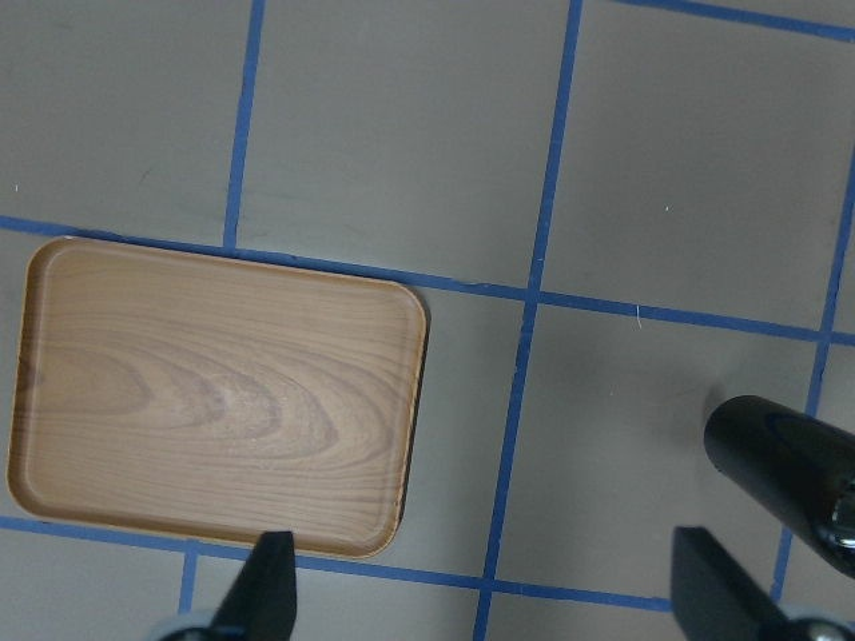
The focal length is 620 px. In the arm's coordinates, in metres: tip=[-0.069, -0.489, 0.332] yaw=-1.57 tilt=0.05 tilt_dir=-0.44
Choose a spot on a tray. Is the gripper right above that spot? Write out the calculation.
Tray: at (206, 397)
Where the gripper would land: (437, 370)
Gap right in the picture ≈ -0.185 m
Gap up in the picture ≈ -0.019 m
Picture right, in the arm's axes = (cos(yaw), sin(yaw)) = (cos(-1.57), sin(-1.57)) = (0.001, -1.000)
Picture up, in the arm's axes = (-sin(yaw), cos(yaw)) = (1.000, 0.001)
Move = gap right · picture right + gap up · picture up = -0.185 · (0.001, -1.000) + (-0.019) · (1.000, 0.001) = (-0.019, 0.185) m
New position = tip + move = (-0.069, -0.489) + (-0.019, 0.185) = (-0.088, -0.304) m
Distance to move = √((-0.019)² + 0.185²) = 0.186 m
Lined up (within 0.02 m)? 0.186 ≥ 0.02, so no
